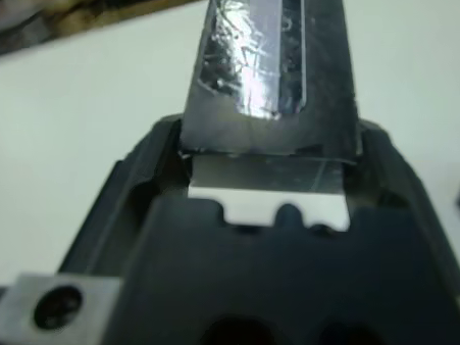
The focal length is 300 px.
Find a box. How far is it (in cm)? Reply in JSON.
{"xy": [272, 89], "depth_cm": 9.6}
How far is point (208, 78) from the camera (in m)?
0.098
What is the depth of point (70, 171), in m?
0.274
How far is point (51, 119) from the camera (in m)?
0.346
